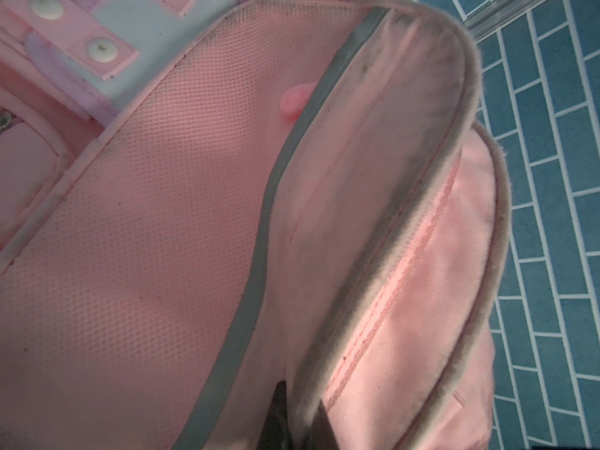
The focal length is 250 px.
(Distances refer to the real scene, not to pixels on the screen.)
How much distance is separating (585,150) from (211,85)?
58.4 cm

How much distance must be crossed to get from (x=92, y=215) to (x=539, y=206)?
0.63 metres

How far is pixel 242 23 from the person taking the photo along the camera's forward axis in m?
0.15

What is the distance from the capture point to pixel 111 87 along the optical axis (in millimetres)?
138

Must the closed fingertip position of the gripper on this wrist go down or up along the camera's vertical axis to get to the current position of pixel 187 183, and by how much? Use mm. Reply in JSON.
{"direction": "up", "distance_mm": 76}

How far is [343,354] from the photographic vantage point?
0.08 metres

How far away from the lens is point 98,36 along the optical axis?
14.1 centimetres

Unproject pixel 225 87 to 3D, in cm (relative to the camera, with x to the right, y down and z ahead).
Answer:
(-4.0, -6.7, 13.8)

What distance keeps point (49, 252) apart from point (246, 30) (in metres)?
0.14

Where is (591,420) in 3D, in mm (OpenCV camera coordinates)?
(498, 310, 417)

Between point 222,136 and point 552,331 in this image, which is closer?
point 222,136

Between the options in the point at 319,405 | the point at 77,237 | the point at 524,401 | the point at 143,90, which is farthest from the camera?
the point at 524,401

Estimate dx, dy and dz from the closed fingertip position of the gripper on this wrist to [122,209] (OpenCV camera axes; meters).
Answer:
(-0.075, -0.064, 0.020)

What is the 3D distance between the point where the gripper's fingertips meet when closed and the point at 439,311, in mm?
64

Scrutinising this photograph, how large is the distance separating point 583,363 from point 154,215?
2.197 ft

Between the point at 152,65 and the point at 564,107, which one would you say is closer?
the point at 152,65

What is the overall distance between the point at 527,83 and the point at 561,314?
0.38m

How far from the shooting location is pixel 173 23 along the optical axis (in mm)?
148

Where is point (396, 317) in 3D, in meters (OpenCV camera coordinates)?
(0.037, 0.034, 0.095)

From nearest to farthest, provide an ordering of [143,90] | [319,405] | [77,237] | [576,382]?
[319,405] < [77,237] < [143,90] < [576,382]

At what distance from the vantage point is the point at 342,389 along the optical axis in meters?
0.09

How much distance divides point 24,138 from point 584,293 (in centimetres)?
69.9

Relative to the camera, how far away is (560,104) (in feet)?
1.48

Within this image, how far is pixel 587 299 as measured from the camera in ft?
1.38

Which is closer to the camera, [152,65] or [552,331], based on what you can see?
[152,65]

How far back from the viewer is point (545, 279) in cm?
45.8

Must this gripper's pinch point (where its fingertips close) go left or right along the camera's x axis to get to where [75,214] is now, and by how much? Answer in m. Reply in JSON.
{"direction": "left", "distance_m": 0.093}
